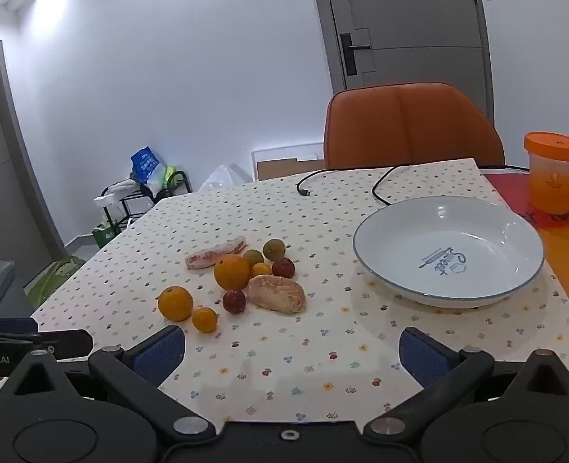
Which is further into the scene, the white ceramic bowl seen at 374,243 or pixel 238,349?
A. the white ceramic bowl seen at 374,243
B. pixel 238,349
A. the white ceramic bowl seen at 374,243

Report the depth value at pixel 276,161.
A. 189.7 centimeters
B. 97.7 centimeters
A. 189.7 centimeters

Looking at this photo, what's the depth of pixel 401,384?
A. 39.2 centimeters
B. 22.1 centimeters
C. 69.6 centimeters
B. 22.1 centimeters

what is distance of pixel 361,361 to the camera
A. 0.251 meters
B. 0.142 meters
A. 0.251 meters

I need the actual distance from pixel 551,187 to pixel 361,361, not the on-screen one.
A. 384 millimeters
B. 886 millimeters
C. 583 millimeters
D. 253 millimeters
A. 384 millimeters

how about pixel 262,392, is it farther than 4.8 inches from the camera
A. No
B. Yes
B. Yes

